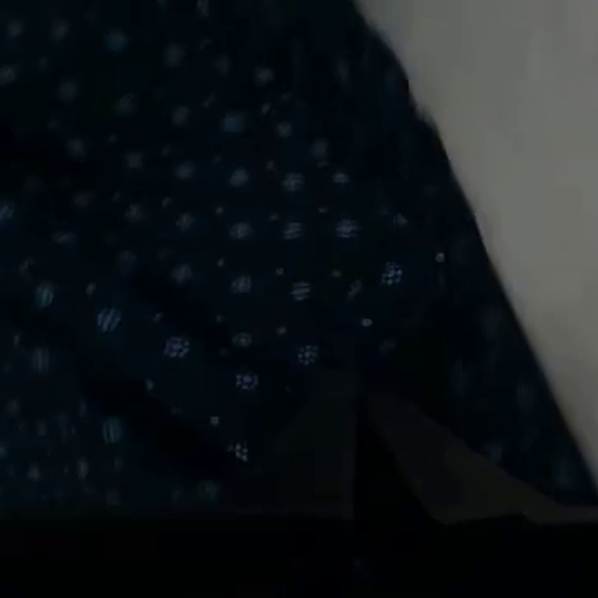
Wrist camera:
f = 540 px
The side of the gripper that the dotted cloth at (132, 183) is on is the left.
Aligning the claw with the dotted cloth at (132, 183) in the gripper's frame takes 0.060 m to the left and 0.031 m up.
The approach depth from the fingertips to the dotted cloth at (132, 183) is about 0.075 m.
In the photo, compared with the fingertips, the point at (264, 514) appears lower.
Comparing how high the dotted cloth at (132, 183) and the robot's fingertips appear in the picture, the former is higher.
